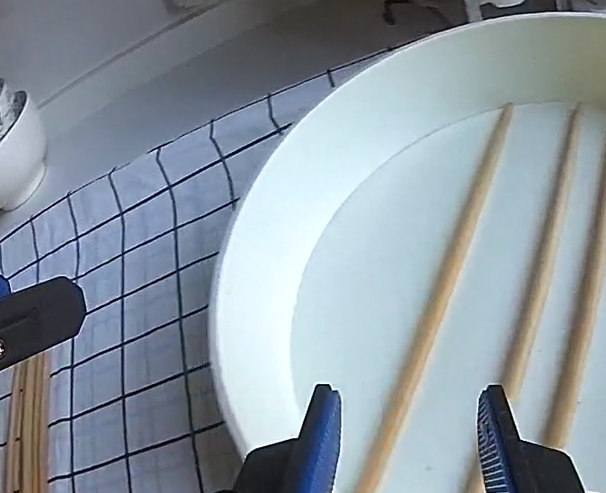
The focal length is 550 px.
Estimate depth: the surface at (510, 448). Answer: 86 mm
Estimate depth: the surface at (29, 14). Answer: 490 mm
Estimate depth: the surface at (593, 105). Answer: 281 mm
